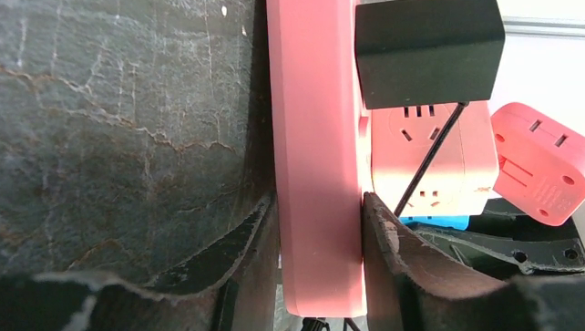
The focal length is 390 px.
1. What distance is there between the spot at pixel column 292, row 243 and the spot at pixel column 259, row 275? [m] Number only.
0.048
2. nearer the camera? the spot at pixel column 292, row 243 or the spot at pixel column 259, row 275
spot at pixel column 259, row 275
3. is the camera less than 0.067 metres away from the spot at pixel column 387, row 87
No.
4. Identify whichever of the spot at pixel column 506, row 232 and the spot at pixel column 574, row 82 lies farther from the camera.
spot at pixel column 574, row 82
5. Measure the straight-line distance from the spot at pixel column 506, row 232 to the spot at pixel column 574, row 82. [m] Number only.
0.647
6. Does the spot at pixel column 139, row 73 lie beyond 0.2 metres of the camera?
No.
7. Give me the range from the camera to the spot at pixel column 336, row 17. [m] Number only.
0.132
